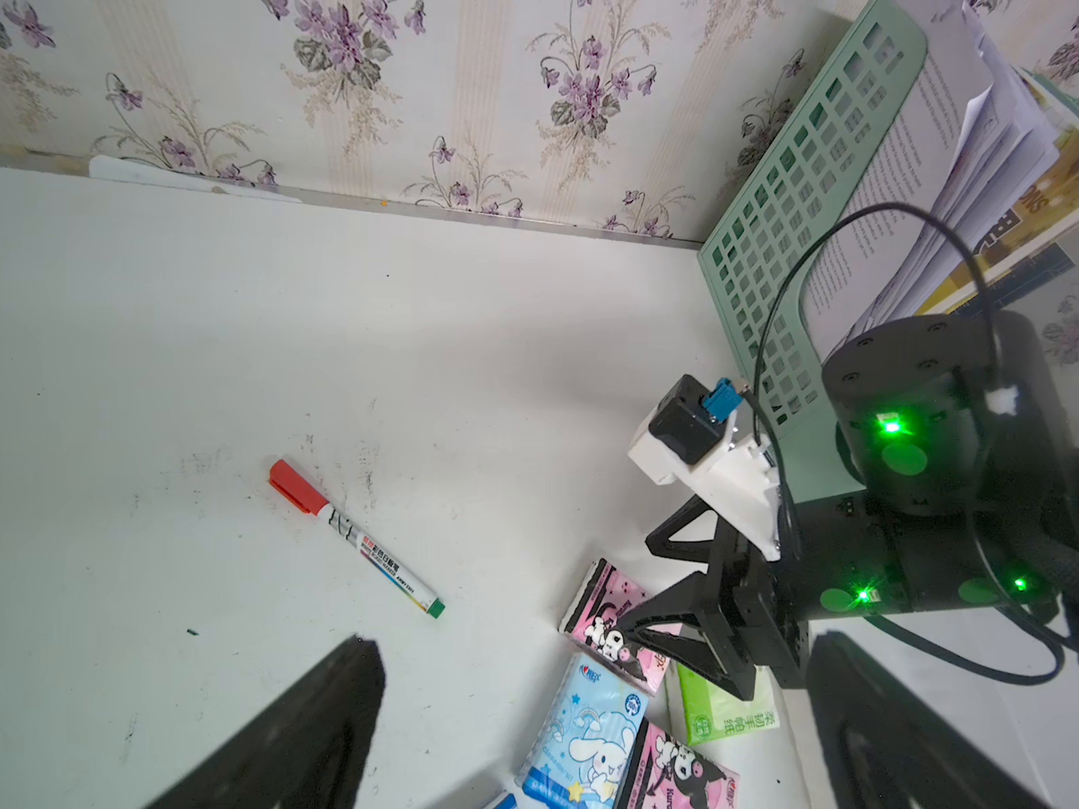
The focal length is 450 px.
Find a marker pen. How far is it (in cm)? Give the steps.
Position in the image: (353, 536)
Edges: (271, 467), (440, 613)
Size in pixels = sqrt((440 - 271)^2 + (613 - 467)^2) = 223 px
Real size ≈ 14.2 cm
Distance from the camera = focal length * real size / size in pixels = 450 * 14.2 / 223 = 28.7 cm
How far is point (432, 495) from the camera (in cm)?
33.3
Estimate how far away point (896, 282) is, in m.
0.337
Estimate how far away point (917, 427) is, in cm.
17.1
